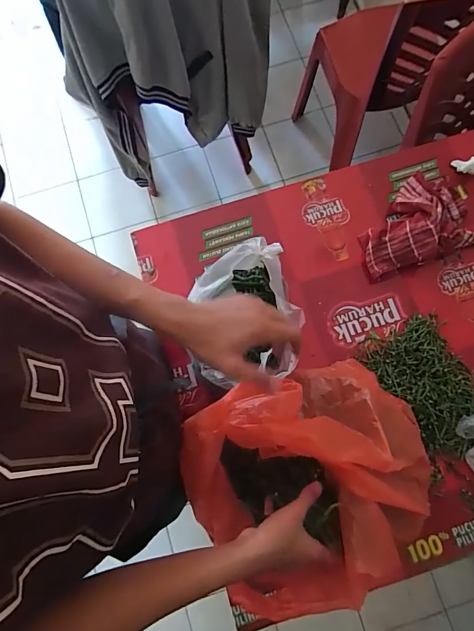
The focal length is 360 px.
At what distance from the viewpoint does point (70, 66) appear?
117.3cm

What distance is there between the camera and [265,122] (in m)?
1.694

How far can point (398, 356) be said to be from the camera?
69.0cm

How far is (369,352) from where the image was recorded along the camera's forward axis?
0.709 meters

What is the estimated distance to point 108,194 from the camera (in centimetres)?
176.8

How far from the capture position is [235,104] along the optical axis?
4.119ft

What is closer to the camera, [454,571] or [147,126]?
[454,571]

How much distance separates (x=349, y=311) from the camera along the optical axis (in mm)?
732

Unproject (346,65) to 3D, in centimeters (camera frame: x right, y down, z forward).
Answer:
(41.6, -94.6, 136.3)

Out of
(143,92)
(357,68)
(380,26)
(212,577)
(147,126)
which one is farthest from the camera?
(147,126)

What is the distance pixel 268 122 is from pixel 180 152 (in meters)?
0.432

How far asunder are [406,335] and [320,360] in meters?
0.177

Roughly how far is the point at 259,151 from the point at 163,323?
4.815 feet

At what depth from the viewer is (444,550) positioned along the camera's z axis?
0.626 metres

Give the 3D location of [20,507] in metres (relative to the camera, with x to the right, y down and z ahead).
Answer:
(-0.133, 0.120, 0.224)

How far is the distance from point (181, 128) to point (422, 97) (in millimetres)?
1079

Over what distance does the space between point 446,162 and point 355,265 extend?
0.314 m

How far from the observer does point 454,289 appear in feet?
2.387

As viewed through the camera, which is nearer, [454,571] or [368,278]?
[368,278]

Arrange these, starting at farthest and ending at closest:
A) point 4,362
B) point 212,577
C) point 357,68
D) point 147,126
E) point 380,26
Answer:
point 147,126
point 357,68
point 380,26
point 212,577
point 4,362

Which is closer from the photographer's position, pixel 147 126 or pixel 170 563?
pixel 170 563

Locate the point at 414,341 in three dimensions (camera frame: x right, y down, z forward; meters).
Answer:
(0.353, 0.053, 0.689)

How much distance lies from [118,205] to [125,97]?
69.1 centimetres
